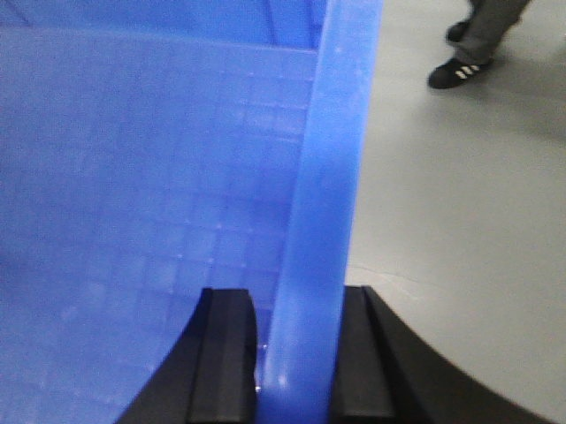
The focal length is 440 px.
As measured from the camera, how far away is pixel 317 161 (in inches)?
5.60

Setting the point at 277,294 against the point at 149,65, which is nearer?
the point at 277,294

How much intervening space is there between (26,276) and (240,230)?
133 mm

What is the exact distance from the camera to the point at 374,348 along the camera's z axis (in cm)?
9.1

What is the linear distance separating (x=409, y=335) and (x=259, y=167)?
203 millimetres

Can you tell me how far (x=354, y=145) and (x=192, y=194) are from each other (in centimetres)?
15.5

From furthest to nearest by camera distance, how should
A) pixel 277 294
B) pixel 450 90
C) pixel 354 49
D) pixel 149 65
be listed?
1. pixel 450 90
2. pixel 149 65
3. pixel 354 49
4. pixel 277 294

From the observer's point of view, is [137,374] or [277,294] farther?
[137,374]

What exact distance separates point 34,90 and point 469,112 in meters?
1.180

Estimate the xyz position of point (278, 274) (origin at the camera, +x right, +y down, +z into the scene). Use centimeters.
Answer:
(-0.2, 4.5, 25.7)

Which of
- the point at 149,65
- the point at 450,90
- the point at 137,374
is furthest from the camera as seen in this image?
the point at 450,90

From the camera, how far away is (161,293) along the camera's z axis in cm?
25.7

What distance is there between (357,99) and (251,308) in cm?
8.5

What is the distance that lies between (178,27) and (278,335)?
0.869ft

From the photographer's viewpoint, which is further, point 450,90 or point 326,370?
point 450,90

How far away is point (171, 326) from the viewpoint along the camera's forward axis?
253 mm

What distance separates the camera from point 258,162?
28.3 cm

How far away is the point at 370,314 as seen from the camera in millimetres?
100

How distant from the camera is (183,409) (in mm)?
73

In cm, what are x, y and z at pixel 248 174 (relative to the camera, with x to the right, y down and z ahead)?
(-2.2, -1.5, 28.0)

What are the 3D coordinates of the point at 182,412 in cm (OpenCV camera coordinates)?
(-1.6, 3.5, 7.3)

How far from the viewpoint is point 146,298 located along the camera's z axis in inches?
10.00

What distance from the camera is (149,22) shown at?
308mm
